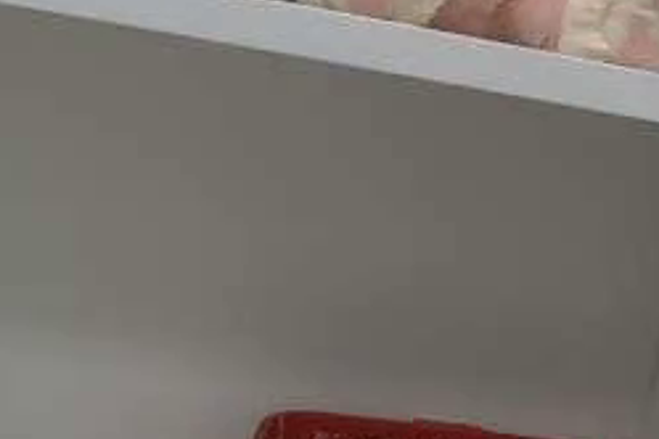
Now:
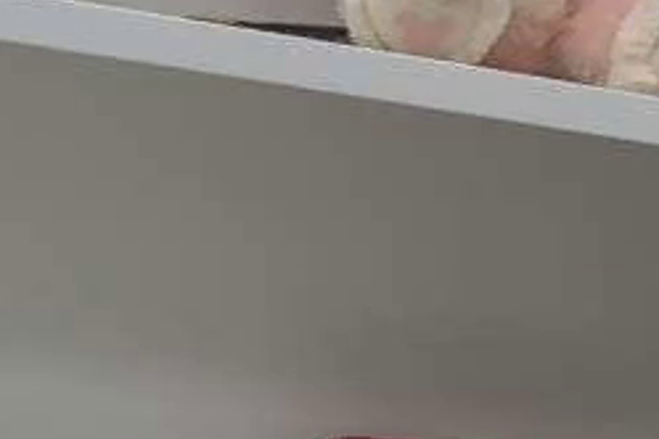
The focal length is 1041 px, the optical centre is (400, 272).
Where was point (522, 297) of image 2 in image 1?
[471, 270]
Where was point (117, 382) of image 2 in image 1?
[55, 352]
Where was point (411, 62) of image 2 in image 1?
[360, 23]
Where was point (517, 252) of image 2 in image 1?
[467, 224]
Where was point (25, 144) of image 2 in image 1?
out of view
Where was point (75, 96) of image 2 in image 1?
[11, 55]
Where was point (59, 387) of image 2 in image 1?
out of view
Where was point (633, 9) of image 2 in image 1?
out of view
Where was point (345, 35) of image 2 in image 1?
out of view
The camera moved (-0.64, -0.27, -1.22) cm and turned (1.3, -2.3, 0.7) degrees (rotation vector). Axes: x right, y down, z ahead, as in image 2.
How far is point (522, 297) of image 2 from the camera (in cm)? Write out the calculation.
In image 1: (471, 270)
Lens distortion: small
Corrected for the turn = (471, 270) rotated by (-1.3, 2.3, -0.7) degrees = (513, 293)
Disparity in x = 513 - 522 = -9 px, too small to triangulate
Estimated depth ~ 65.4 cm
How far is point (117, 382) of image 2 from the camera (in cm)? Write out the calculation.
In image 1: (55, 352)
Lens distortion: small
Corrected for the turn = (55, 352) rotated by (-1.3, 2.3, -0.7) degrees = (101, 379)
Disparity in x = 101 - 117 = -16 px
Pixels from centre = 101 - 400 = -299 px
Depth = (focal length * move right - pixels from centre * move ahead) / disparity = (1041 * (-0.64) - (-299) * (-1.22)) / (-16) = (-666.24 - 364.78) / (-16) = -1031.02 / (-16) = 64.4 cm
